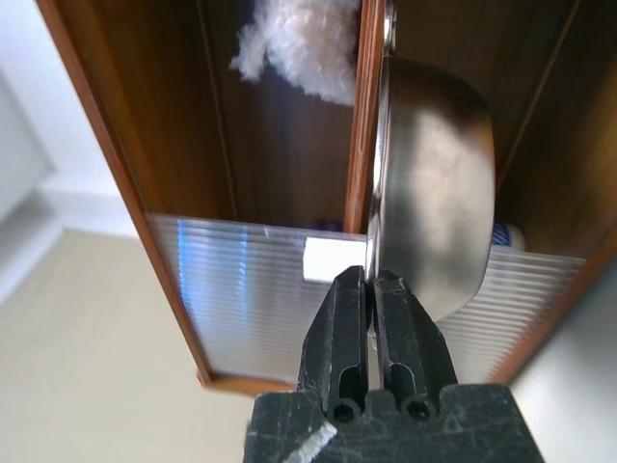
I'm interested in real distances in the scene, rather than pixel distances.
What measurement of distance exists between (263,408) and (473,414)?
0.035 meters

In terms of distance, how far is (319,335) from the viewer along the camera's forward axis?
85 millimetres

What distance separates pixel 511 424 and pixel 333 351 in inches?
1.31

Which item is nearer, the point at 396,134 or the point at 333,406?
the point at 333,406

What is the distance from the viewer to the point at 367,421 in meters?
0.062

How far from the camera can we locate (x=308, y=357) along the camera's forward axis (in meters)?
0.080

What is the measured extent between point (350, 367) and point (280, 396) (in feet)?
0.051

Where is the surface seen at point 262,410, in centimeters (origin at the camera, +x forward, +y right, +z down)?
(6.5, -0.7, 3.1)

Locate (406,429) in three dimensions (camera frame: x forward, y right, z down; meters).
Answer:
(0.060, 0.016, 0.032)

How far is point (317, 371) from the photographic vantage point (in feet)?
0.246

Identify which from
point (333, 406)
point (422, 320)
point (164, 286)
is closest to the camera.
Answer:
point (333, 406)

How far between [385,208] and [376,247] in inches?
0.52

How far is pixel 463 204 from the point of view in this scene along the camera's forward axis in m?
0.128

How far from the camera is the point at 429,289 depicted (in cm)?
13.6

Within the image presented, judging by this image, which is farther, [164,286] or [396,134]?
[164,286]

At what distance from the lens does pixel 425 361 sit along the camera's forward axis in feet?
0.245

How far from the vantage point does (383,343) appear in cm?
7.9

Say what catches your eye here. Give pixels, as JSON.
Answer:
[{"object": "white bottle", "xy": [506, 236]}]
